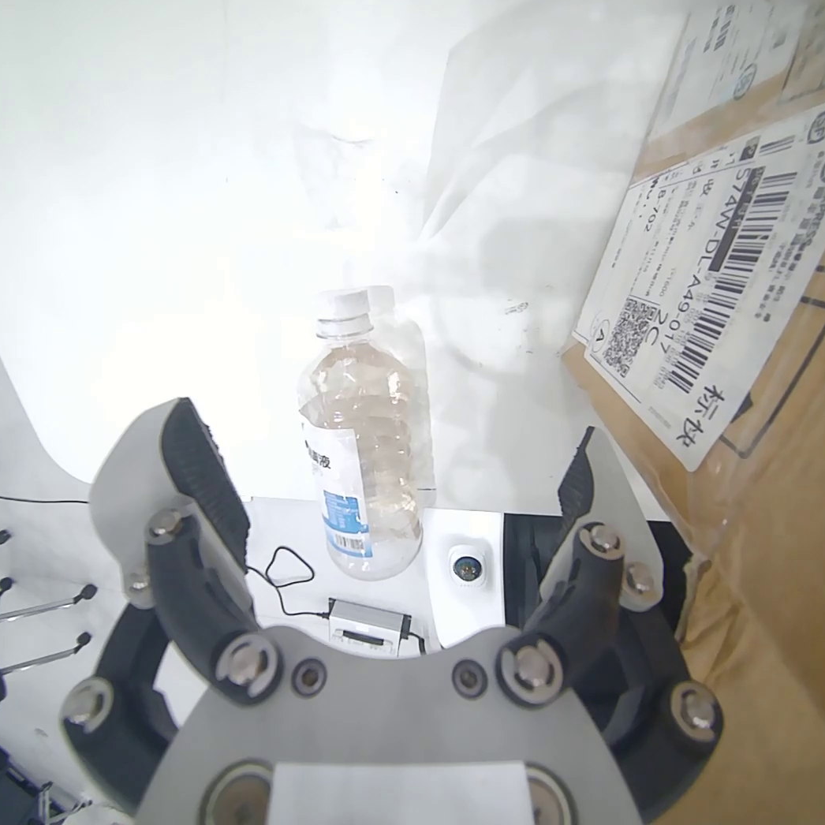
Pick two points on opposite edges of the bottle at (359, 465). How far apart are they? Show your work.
Physical size: about 17.6 cm
Opposite edges: (348, 290), (367, 580)
Size in the image = sqrt((367 - 348)^2 + (580 - 290)^2) = 291 px
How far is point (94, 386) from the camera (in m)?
0.306
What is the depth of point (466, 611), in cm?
68.4
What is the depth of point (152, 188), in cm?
22.9
